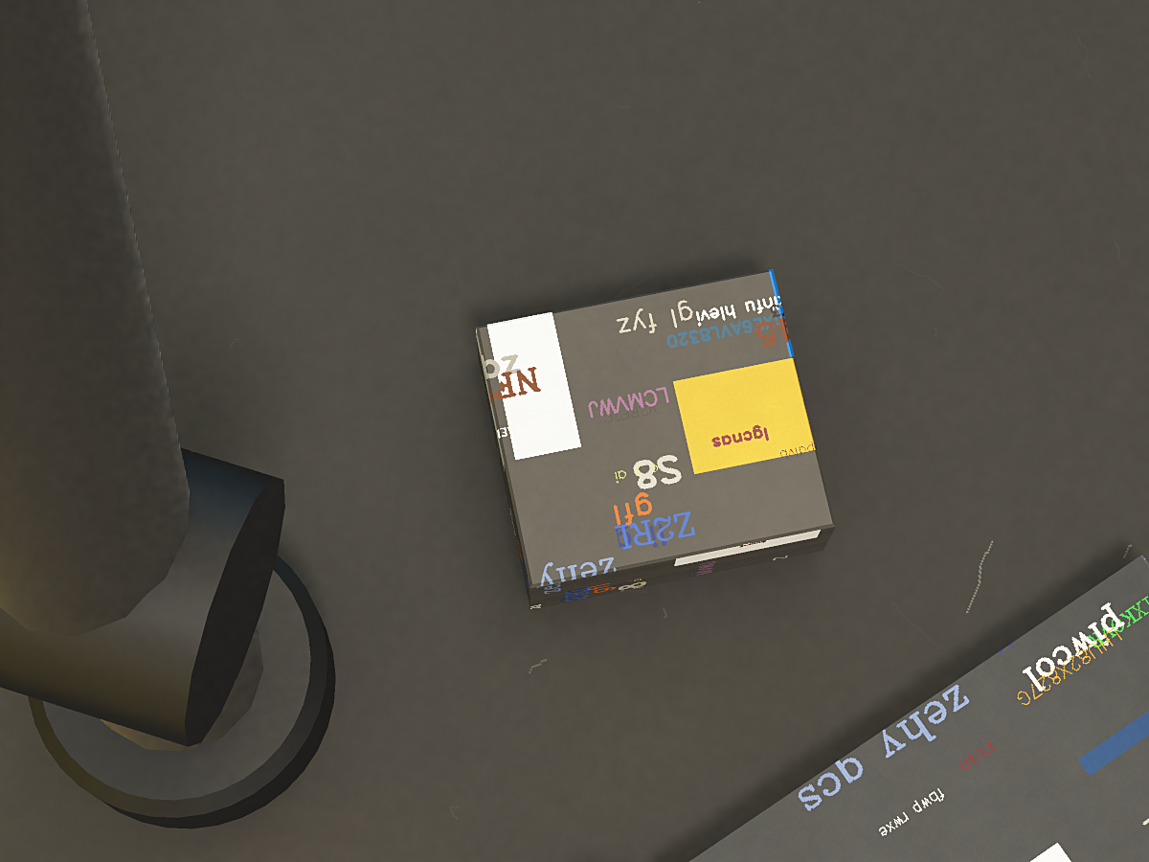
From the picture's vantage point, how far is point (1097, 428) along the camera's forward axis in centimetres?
67.5

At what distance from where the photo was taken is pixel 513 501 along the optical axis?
635mm

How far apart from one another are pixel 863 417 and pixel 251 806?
0.20 meters

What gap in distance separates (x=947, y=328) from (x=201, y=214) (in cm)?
21.7

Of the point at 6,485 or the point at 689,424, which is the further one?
the point at 689,424

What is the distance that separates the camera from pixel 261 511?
49.4 cm

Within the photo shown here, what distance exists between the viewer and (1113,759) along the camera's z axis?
62.9 cm

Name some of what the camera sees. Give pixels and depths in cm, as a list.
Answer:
- box (653,439): 64.0 cm

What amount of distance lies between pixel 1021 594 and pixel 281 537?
20.6cm

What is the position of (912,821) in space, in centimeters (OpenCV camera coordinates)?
(8.9, 10.2, 62.4)

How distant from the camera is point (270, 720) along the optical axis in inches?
24.17

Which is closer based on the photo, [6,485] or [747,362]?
[6,485]

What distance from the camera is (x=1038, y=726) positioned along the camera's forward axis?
63.1 centimetres

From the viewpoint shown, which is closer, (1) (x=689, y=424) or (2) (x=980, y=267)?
(1) (x=689, y=424)

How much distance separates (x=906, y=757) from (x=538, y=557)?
0.11 meters

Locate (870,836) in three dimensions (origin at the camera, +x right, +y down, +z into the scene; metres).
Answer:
(0.077, 0.106, 0.623)

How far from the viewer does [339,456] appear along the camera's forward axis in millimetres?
669

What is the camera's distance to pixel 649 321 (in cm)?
64.9
